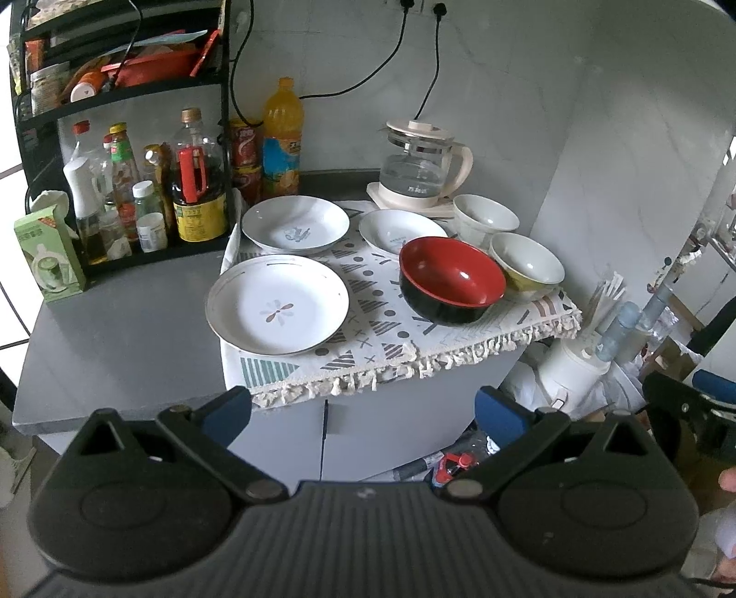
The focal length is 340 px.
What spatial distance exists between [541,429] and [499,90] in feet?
3.478

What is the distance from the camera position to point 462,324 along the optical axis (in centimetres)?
50.2

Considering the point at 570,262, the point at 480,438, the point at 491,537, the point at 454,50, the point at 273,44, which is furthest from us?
the point at 570,262

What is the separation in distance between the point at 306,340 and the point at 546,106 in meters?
1.108

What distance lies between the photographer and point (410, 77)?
2.322ft

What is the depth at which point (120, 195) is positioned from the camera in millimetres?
493

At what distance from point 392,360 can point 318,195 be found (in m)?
0.503

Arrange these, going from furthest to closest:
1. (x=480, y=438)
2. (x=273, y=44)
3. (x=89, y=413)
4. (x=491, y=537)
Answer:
(x=480, y=438)
(x=273, y=44)
(x=89, y=413)
(x=491, y=537)

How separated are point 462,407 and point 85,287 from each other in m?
0.889

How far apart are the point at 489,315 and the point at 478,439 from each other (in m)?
0.682

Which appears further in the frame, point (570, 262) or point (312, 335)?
point (570, 262)

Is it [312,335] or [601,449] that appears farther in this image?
[312,335]

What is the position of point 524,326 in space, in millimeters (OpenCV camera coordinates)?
(294, 35, 579)

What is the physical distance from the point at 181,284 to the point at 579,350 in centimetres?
107.5

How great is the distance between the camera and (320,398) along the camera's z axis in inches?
20.72

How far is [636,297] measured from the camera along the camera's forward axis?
0.929 meters

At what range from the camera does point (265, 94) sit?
0.619 metres

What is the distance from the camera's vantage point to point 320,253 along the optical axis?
63.4 cm

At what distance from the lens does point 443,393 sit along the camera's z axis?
695 millimetres

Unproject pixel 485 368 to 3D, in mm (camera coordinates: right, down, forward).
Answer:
(255, 128, 680)

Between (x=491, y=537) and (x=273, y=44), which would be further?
(x=273, y=44)

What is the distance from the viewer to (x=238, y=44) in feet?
1.658

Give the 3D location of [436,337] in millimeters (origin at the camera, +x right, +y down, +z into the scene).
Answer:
(112, 46, 521)
